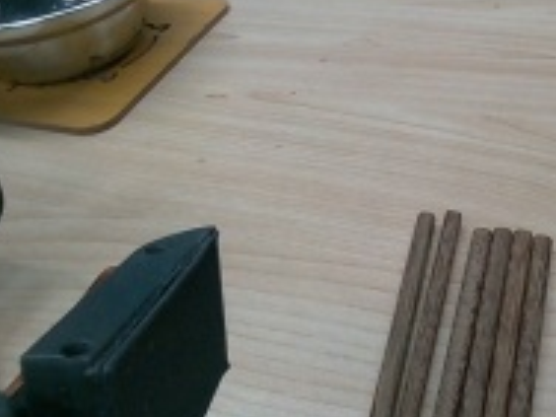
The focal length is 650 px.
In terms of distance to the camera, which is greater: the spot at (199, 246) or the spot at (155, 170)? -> The spot at (155, 170) is more distant.
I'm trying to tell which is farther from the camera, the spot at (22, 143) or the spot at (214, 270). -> It would be the spot at (22, 143).
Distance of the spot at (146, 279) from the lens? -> It's about 8.4 cm away.
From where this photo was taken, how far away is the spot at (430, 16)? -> Close to 35.8 cm.
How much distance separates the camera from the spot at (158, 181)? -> About 29.0 cm.
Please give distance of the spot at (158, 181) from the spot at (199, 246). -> It comes to 20.3 cm.
